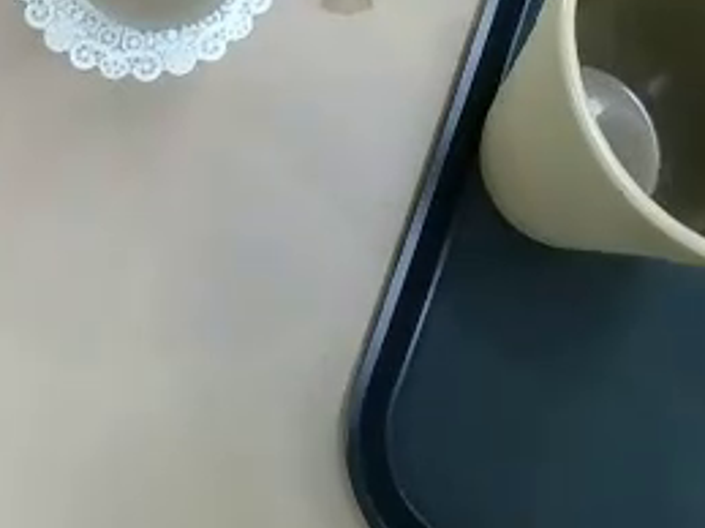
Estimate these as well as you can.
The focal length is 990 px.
Seen from the camera, pixel [336, 306] lies at a depth of thirty-three centimetres.
Seen from the camera, pixel [382, 464] lies at a depth of thirty-two centimetres.
Seen from the camera, pixel [85, 227] lies at a depth of thirty-two centimetres.
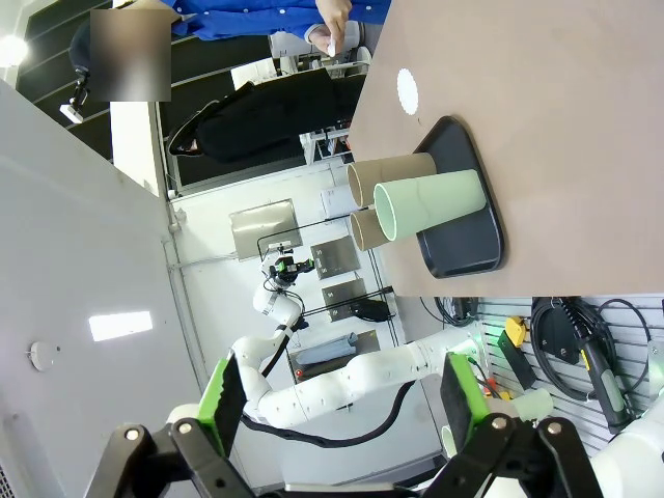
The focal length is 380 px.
Seen from the camera, the mint cup @ [430, 203] lies at a depth of fifty-two centimetres.
Seen from the camera, pixel [60, 59] lies at a depth of three hundred twenty centimetres.
Seen from the camera, pixel [276, 416] lies at a depth of ninety-seven centimetres.
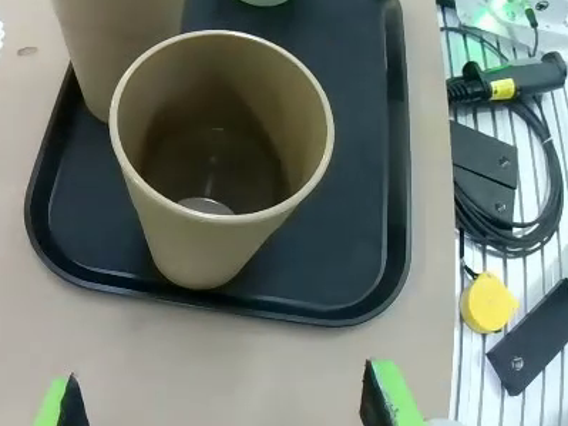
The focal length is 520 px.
Seen from the camera, the tan cup @ [222, 168] lies at a depth of thirty-one centimetres.
Seen from the camera, the black tray @ [349, 221] lies at a depth of thirty-six centimetres.
Seen from the camera, pixel [120, 297] lies at a depth of thirty-one centimetres.
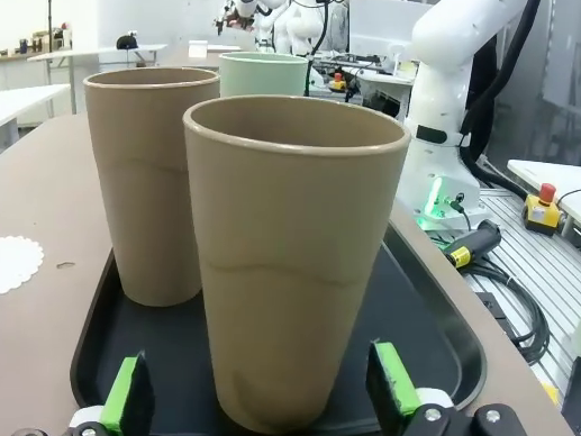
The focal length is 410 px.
Seen from the camera, the tray @ [436, 336] lies at a depth of twenty-seven centimetres.
Seen from the camera, pixel [565, 268] lies at a depth of sixty-five centimetres.
Seen from the camera, pixel [310, 246] lies at a depth of thirteen centimetres.
